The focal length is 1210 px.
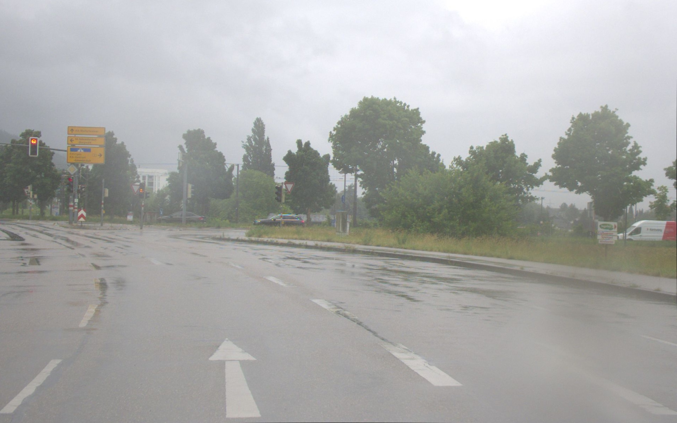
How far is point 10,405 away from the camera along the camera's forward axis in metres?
9.59

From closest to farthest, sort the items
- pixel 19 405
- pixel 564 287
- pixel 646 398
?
pixel 19 405 < pixel 646 398 < pixel 564 287

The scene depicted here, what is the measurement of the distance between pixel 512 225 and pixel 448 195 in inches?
181

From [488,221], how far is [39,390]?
62.9 meters

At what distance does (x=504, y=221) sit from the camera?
72.0m

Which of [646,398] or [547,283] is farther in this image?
[547,283]

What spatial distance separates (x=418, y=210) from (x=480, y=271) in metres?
41.3

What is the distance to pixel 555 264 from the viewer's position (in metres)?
33.0

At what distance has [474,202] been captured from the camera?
71617mm

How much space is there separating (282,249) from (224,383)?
42.5 m

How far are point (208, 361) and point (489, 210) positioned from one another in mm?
61891

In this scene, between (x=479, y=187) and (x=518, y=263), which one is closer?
(x=518, y=263)

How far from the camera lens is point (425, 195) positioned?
73.8 meters

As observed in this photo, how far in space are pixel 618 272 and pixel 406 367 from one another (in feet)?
59.7

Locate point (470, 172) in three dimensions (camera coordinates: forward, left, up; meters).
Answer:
(74.21, -8.28, 2.09)

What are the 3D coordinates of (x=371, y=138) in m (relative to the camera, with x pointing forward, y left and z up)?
(79.70, -2.32, 4.49)

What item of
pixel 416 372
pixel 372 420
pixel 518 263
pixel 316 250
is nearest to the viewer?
pixel 372 420

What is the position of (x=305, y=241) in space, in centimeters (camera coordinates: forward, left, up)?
(5771, 148, -162)

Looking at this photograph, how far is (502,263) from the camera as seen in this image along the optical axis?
115 feet

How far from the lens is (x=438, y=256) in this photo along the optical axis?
41.5 metres

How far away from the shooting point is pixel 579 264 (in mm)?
32404

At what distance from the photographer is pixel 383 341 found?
14329 millimetres
